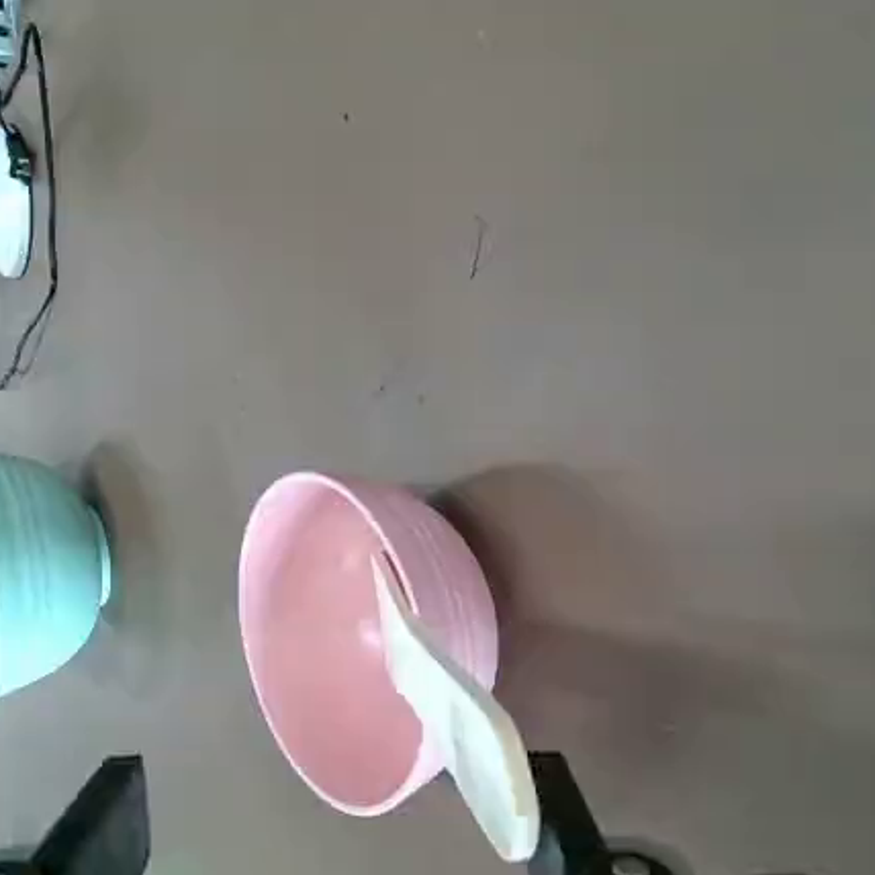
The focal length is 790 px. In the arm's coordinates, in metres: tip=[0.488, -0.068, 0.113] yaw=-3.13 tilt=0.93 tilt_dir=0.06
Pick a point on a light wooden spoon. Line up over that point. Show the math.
Light wooden spoon: pixel (452, 714)
Spot straight below the gripper: (454, 727)
Error right in the image ≈ 0.006 m
Error up in the image ≈ 0.007 m
Image right, in the arm's axes = (cos(yaw), sin(yaw)) = (cos(-3.13), sin(-3.13)) = (-1.000, -0.012)
Image up, in the arm's axes = (-sin(yaw), cos(yaw)) = (0.012, -1.000)
Move = error right × image right + error up × image up = 0.006 × (-1.000, -0.012) + 0.007 × (0.012, -1.000) = (-0.006, -0.007) m
Target = tip + move = (0.488, -0.068) + (-0.006, -0.007) = (0.482, -0.075) m
Distance to move = √((-0.006)² + (-0.007)²) = 0.009 m
Lined up before the move (within 0.02 m)? 0.009 < 0.02, so yes
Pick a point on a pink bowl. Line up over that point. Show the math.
Pink bowl: pixel (342, 642)
Spot straight below the gripper: (454, 727)
Error right in the image ≈ -0.140 m
Error up in the image ≈ -0.034 m, ignoring height (the point only appears above the landing spot because of the viewpoint)
Image right, in the arm's axes = (cos(yaw), sin(yaw)) = (cos(-3.13), sin(-3.13)) = (-1.000, -0.012)
Image up, in the arm's axes = (-sin(yaw), cos(yaw)) = (0.012, -1.000)
Move = error right × image right + error up × image up = -0.140 × (-1.000, -0.012) + (-0.034) × (0.012, -1.000) = (0.140, 0.036) m
Target = tip + move = (0.488, -0.068) + (0.140, 0.036) = (0.628, -0.032) m
Distance to move = √(0.140² + 0.036²) = 0.145 m
Lined up before the move (within 0.02 m)? 0.145 ≥ 0.02, so no
